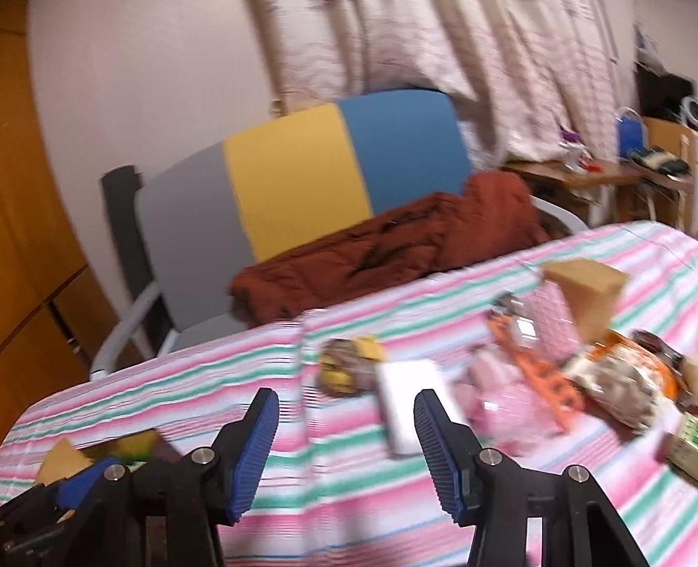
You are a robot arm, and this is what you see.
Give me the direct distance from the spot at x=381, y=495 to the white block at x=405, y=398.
8.4 centimetres
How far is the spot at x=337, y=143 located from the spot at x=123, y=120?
It's about 91.9 centimetres.
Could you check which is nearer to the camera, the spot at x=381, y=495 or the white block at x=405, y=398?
Closer: the spot at x=381, y=495
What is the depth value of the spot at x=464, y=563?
Somewhere near 13.3 centimetres.
